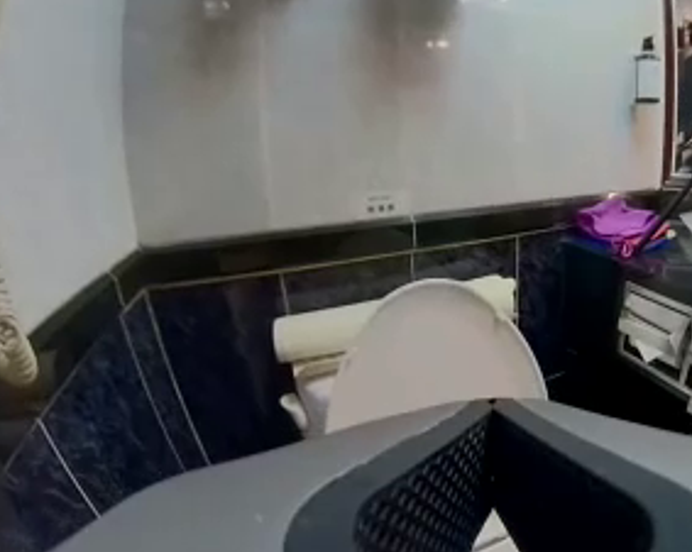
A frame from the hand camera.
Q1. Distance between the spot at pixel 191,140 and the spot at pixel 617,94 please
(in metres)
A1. 0.864 m

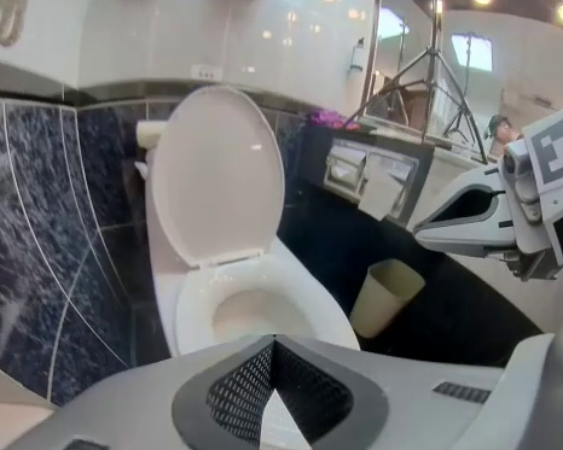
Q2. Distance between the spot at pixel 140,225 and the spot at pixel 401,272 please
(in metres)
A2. 1.133 m

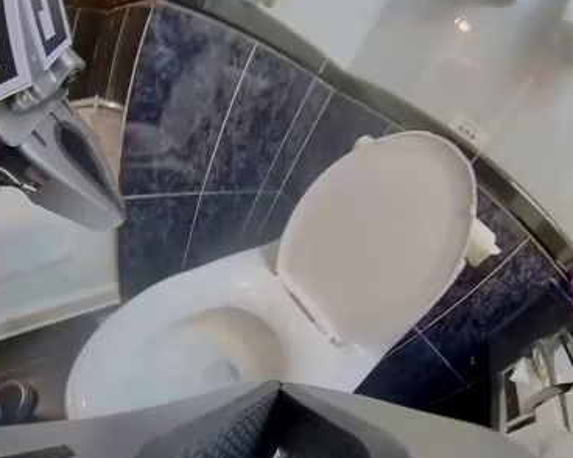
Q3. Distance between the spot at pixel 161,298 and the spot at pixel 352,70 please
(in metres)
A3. 0.811 m

